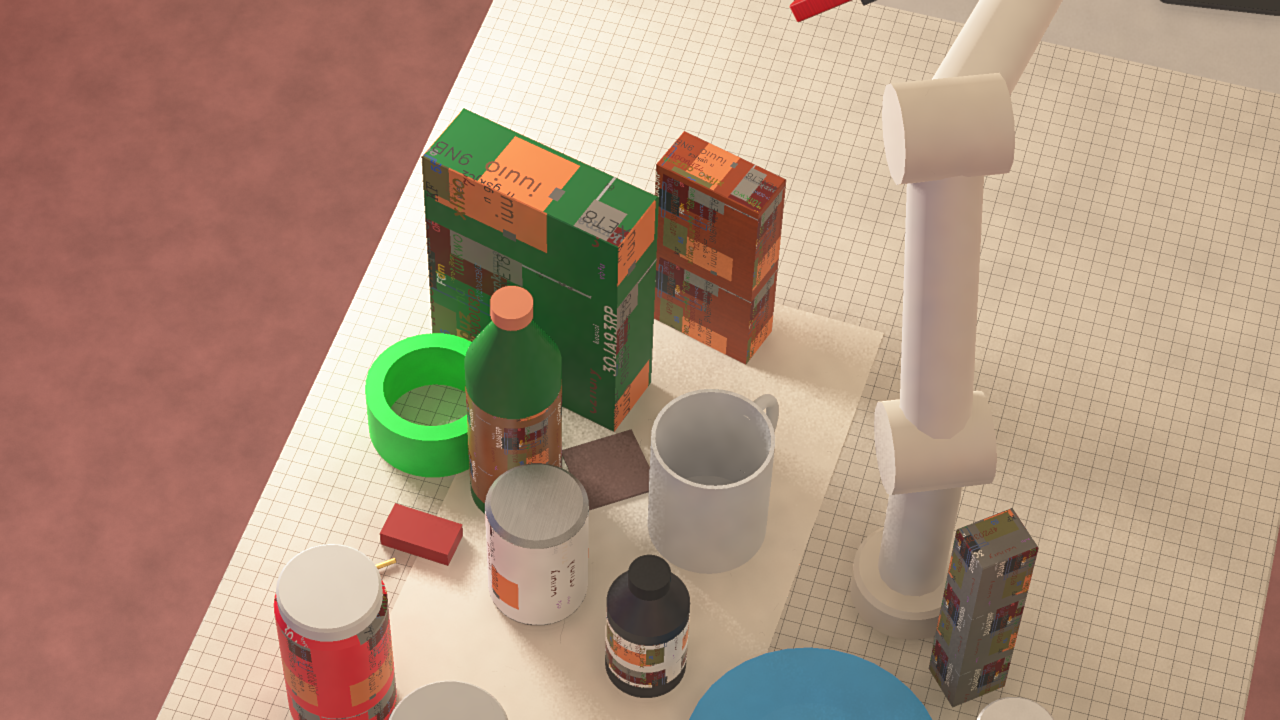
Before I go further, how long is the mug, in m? 0.14 m
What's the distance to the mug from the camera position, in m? 2.07 m
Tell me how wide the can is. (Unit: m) 0.07 m
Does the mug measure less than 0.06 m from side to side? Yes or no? no
